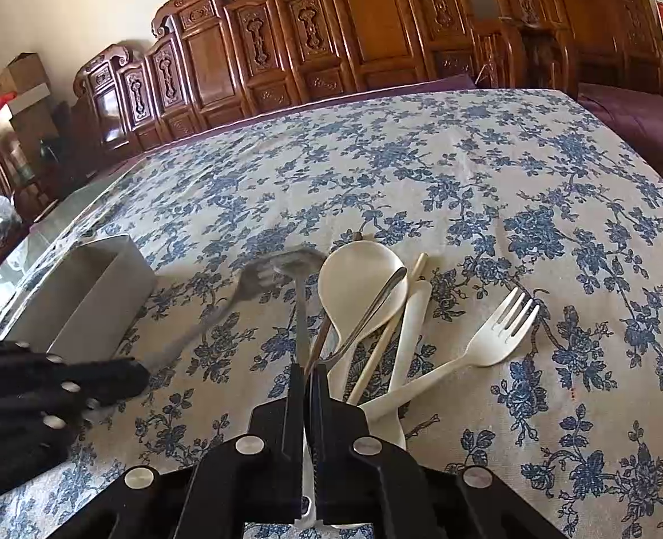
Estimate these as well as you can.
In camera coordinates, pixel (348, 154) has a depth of 42.8 centimeters.
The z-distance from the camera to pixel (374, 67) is 111.1 centimeters.
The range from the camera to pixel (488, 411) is 15.1 centimeters.
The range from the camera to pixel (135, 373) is 15.4 centimeters.
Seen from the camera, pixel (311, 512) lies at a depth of 13.3 centimeters.
